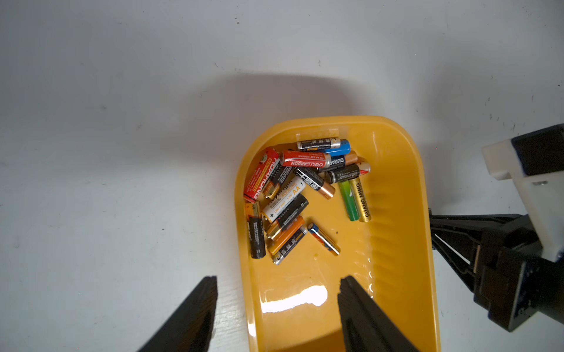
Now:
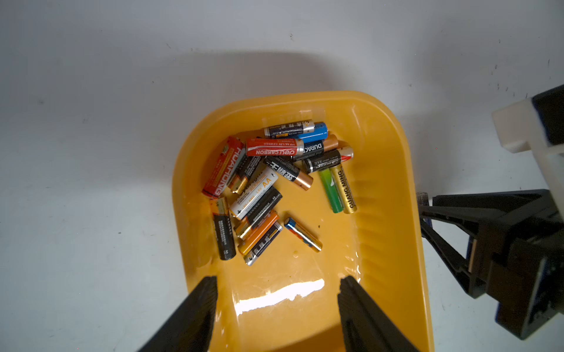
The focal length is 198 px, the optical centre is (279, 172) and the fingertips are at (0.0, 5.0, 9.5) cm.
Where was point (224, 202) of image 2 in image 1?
[258, 206]
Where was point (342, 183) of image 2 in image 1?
[359, 194]
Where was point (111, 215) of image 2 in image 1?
[156, 213]
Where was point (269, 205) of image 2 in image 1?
[297, 210]
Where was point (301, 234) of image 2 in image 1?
[323, 238]
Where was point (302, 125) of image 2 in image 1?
[330, 141]
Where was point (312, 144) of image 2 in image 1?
[336, 158]
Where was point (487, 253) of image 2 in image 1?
[489, 255]
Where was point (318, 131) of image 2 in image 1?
[342, 147]
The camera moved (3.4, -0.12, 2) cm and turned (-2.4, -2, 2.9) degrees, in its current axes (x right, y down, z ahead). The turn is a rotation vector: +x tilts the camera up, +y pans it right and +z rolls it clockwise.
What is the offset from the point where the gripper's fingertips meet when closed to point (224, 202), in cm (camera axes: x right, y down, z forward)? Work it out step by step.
Same point in image 1: (258, 206)
Lens distortion: small
With the camera's turn undone = (258, 206) rotated by (2.4, 2, -2.9) degrees = (267, 198)
Shift in x = 267 − 224 = 43 px
Pixels from centre = 267 − 279 = -12 px
Depth = (focal length × move right − pixels from centre × move ahead) ÷ shift = (198 × 3.4 − (-12) × 2) ÷ 43 = (673.2 − (-24)) ÷ 43 = 697.2 ÷ 43 = 16.2 cm
Right of the camera ≈ -4.5 cm
Down from the camera ≈ 2.3 cm
Offset = (right, down, depth) − fingertips = (-4.5, 2.3, 16.2) − (0.0, 5.0, 9.5) = (-4.5, -2.7, 6.7) cm
Between the fingers? no
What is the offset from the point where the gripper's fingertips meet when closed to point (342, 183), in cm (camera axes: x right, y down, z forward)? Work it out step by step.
Same point in image 1: (359, 194)
Lens distortion: small
With the camera's turn undone = (359, 194) rotated by (2.4, 2, -2.9) degrees = (368, 182)
Shift in x = 368 − 342 = 26 px
Pixels from centre = 368 − 279 = 89 px
Depth = (focal length × move right − pixels from centre × move ahead) ÷ shift = (198 × 3.4 − 89 × 2) ÷ 26 = (673.2 − 178) ÷ 26 = 495.2 ÷ 26 = 19.0 cm
Right of the camera = (x − centre x) × depth ÷ focal length = (342 − 279) × 19.0 ÷ 198 = 6.0 cm
Down from the camera = (y − centre y) × depth ÷ focal length = (183 − 172) × 19.0 ÷ 198 = 1.1 cm
Offset = (right, down, depth) − fingertips = (6.0, 1.1, 19.0) − (0.0, 5.0, 9.5) = (6.0, -3.9, 9.5) cm
Between the fingers? no
